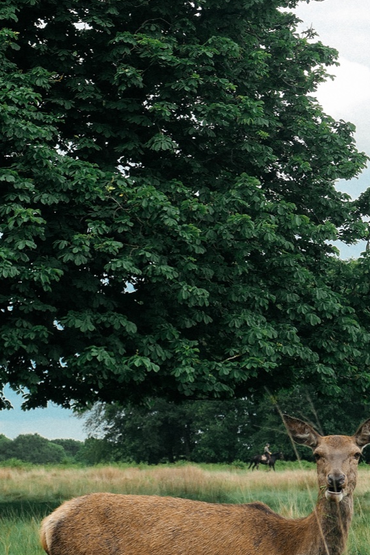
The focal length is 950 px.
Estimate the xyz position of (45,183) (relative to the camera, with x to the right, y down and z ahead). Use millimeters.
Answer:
(-2203, -1493, 14895)

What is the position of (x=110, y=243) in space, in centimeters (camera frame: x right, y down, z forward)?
(-116, -54, 1476)

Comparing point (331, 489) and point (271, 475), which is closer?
point (331, 489)

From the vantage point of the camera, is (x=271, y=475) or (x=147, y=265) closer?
(x=147, y=265)

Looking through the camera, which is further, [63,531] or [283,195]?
[283,195]

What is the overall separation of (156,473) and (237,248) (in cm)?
1230

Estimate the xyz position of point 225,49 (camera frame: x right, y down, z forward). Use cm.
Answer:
(70, -392, 1606)

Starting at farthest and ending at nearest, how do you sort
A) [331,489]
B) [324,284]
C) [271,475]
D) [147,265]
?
[271,475] → [324,284] → [147,265] → [331,489]

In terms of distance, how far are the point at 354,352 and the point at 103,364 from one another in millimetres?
5286

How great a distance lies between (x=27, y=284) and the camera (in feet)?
49.7

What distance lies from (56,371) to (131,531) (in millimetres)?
10819

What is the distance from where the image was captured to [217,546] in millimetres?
5834

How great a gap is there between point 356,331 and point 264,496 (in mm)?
3478

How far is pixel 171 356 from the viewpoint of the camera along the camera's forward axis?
52.6 feet

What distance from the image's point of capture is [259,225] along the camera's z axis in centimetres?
1577

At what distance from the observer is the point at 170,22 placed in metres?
17.1

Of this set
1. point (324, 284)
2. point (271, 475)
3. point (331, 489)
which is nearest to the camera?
point (331, 489)

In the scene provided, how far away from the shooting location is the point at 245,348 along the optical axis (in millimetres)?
14743

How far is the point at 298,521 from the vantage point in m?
6.12

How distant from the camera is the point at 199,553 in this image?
19.0 ft

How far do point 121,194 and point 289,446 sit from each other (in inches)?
1948

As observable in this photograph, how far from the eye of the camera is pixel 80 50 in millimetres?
17262

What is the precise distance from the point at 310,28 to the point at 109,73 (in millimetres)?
5742
